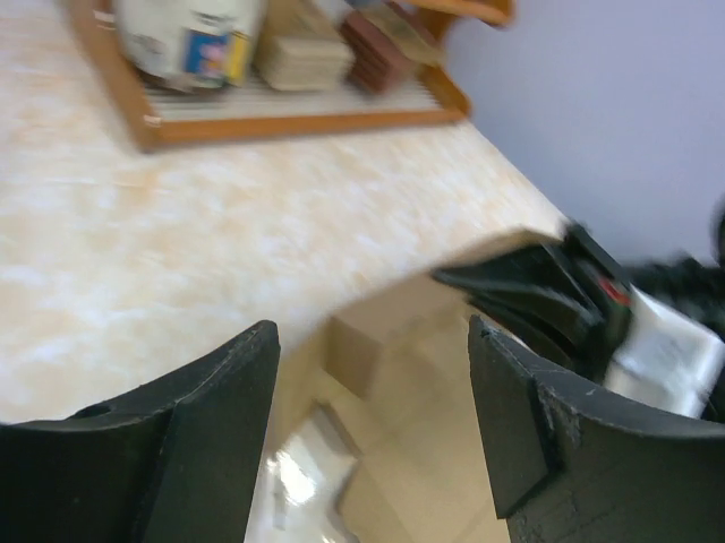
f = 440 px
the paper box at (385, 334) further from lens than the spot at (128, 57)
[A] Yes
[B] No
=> B
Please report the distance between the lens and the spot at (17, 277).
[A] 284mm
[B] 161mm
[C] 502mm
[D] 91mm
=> A
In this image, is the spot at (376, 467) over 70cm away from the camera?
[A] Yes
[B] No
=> B
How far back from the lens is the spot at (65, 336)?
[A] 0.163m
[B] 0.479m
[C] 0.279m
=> C
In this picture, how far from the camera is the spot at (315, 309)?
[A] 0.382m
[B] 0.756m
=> A
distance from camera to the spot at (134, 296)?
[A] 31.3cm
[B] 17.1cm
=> A
